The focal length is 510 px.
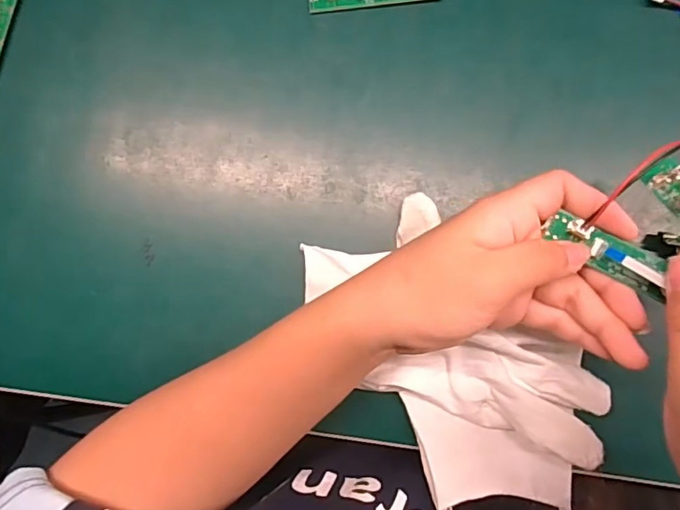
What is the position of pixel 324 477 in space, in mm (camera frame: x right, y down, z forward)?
(-8, 120, 279)

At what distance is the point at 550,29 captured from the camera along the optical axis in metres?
0.303

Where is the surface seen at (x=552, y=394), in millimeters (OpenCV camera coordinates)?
(116, 76, 277)

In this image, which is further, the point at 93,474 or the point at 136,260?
the point at 136,260

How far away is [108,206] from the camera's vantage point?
0.313 meters

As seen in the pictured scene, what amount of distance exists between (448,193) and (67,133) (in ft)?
0.785

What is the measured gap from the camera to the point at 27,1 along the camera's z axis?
1.051ft

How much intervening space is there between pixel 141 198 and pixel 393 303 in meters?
0.182

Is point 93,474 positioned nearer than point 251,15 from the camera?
Yes

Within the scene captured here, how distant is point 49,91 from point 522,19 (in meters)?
0.299

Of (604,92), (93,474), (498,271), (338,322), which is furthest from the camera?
(604,92)

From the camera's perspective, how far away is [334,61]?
0.311 m

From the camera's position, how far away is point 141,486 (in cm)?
24.7

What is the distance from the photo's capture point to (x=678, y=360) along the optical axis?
18.8 cm

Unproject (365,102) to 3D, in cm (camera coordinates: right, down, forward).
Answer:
(1.6, -9.5, 30.9)

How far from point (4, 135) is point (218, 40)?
14.5cm

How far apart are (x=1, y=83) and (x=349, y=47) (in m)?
0.220

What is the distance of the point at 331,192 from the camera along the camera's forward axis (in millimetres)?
308

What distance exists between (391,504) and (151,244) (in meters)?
0.200

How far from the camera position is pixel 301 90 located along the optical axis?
311 mm

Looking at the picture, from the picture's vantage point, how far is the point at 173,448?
248 mm

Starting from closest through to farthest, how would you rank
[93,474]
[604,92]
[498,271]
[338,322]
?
[498,271]
[338,322]
[93,474]
[604,92]

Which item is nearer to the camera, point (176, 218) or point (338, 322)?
point (338, 322)
